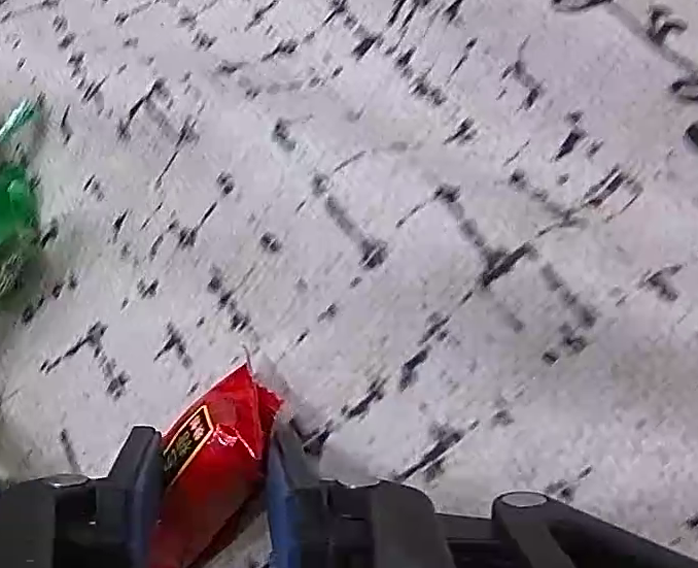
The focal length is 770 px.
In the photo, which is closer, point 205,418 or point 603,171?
point 205,418

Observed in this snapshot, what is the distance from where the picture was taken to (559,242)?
0.150m

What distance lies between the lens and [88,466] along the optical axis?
0.190m

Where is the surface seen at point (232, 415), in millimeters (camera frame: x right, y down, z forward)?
(-21, 24, 137)

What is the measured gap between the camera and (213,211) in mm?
194

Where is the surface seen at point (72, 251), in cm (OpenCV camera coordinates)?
(-8.4, -1.0, 22.3)

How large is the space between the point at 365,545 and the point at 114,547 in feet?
0.105

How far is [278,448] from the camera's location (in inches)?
4.88

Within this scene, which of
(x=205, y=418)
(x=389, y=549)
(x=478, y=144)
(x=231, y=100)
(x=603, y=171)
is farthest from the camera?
(x=231, y=100)

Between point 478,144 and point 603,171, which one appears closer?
point 603,171

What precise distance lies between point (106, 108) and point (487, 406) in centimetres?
14.6

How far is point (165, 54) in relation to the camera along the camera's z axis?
23.0 cm

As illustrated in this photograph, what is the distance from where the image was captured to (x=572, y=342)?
5.63 inches

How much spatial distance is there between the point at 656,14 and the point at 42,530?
0.156 m

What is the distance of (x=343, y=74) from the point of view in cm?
20.8

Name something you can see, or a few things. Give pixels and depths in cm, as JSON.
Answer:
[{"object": "red snack packet", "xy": [196, 490], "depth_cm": 13.2}]

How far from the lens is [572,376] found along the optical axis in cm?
14.1

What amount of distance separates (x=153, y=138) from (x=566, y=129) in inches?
4.48
